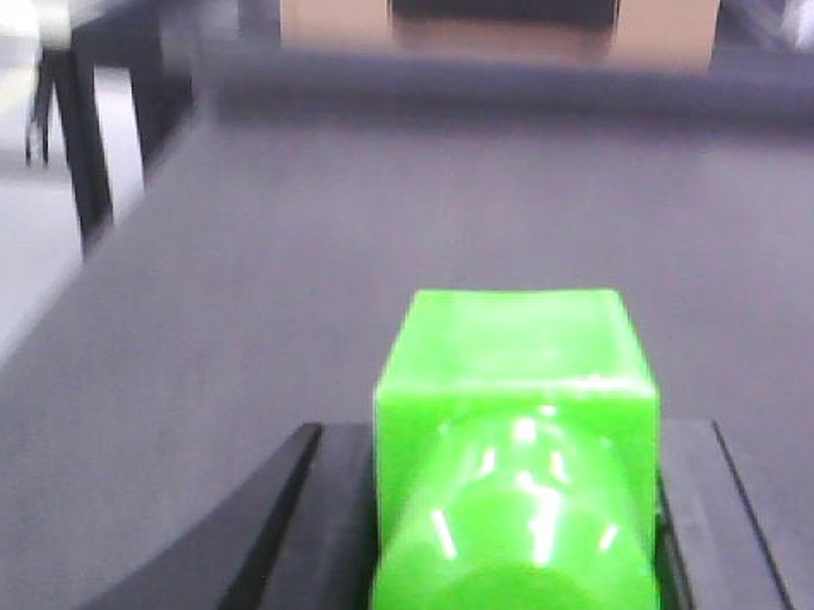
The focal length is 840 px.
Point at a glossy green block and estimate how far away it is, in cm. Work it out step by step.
Pixel: (519, 395)
Edge pixels: (378, 487), (655, 487)
Span in pixels = 655 - 378 = 277 px
Real span: about 3.0 cm
Depth = focal length * real span / span in pixels = 840 * 3.0 / 277 = 9.1 cm
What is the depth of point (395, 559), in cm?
8.2
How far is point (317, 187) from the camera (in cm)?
74.4
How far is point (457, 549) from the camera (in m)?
0.079
